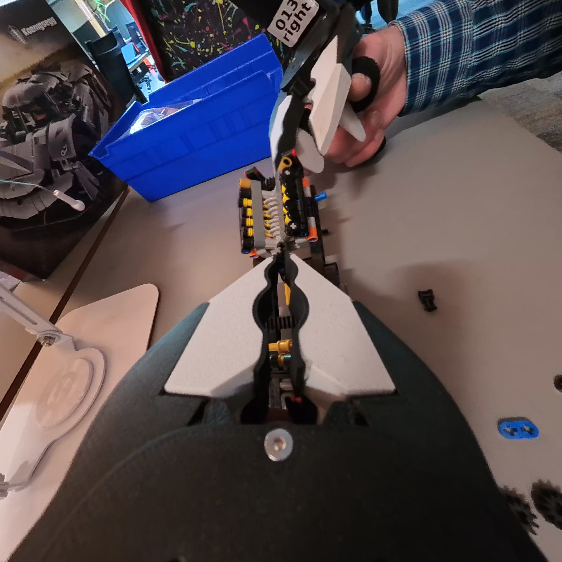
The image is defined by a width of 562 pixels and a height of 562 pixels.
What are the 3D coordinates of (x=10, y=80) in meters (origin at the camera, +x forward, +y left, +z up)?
(0.352, 0.404, 0.299)

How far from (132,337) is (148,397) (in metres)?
0.23

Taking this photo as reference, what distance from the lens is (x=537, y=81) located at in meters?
1.33

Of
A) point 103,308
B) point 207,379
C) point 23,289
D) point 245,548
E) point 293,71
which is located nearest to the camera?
point 245,548

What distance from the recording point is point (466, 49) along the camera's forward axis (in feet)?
0.75

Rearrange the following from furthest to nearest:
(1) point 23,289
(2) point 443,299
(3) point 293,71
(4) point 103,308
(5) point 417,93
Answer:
(1) point 23,289
(4) point 103,308
(5) point 417,93
(3) point 293,71
(2) point 443,299

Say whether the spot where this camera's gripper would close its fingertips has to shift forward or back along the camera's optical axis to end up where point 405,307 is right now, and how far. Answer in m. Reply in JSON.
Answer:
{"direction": "forward", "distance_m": 0.024}

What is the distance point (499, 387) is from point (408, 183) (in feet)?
0.63

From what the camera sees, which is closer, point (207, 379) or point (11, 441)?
point (207, 379)

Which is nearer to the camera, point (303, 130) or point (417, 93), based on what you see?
point (303, 130)

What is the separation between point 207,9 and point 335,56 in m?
0.62

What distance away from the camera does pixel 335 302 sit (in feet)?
0.31

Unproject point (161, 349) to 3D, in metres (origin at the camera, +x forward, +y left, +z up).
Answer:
(0.075, 0.038, -0.022)

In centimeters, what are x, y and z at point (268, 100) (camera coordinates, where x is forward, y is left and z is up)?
(30.1, 1.6, 23.0)

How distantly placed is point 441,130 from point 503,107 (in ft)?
5.54

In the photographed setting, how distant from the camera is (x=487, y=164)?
0.723ft

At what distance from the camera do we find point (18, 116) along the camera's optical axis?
362 millimetres

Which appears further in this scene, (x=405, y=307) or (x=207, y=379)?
(x=405, y=307)

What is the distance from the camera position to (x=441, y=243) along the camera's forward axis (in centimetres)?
19.3

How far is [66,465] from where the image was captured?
195 millimetres

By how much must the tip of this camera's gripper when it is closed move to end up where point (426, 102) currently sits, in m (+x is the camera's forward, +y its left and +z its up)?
(0.107, -0.160, 0.181)

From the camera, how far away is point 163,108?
440mm

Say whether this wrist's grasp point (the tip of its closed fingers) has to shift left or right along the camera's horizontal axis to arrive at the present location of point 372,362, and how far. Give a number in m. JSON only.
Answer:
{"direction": "right", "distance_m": 0.027}

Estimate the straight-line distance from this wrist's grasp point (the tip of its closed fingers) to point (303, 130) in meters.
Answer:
0.15

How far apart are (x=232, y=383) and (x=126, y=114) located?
1.851 ft

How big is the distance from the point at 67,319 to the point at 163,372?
345 millimetres

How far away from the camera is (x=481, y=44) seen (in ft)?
0.75
